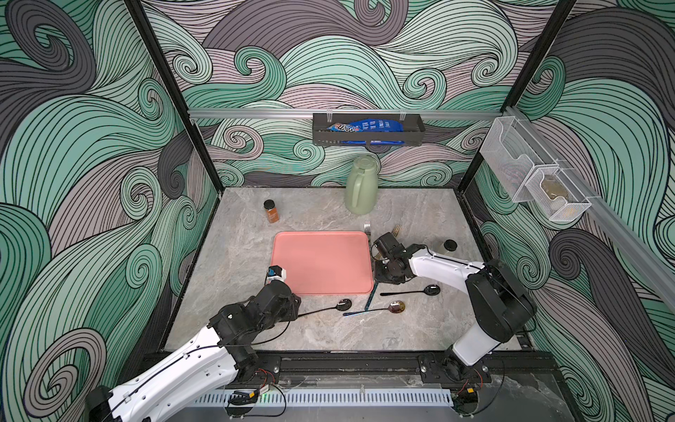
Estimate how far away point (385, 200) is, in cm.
119.7
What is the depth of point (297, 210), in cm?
116.2
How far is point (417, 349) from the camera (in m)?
0.792
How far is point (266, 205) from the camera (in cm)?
103.7
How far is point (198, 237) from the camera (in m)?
1.093
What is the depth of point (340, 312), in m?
0.862
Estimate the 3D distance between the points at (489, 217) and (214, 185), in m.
1.249
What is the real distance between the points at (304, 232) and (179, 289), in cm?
51.0
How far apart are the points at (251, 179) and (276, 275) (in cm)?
68.3
